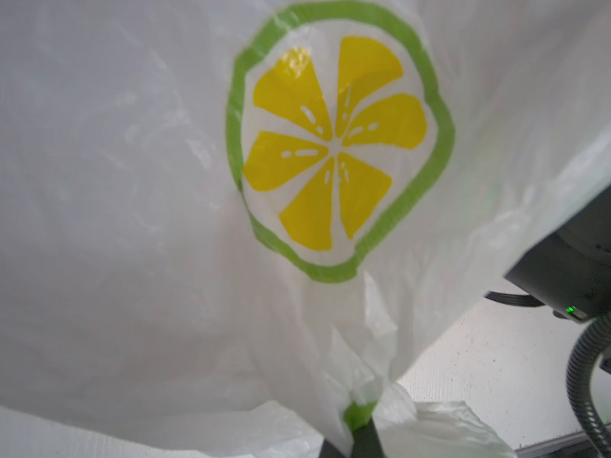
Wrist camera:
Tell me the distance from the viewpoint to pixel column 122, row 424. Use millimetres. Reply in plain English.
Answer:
That's 185 millimeters.
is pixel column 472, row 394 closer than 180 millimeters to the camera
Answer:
nope
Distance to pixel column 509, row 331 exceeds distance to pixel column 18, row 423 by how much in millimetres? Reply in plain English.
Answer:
Pixel column 509, row 331 is 121 millimeters farther back.
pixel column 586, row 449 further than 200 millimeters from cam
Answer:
yep
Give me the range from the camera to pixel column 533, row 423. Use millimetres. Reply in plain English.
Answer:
The depth is 313 millimeters.
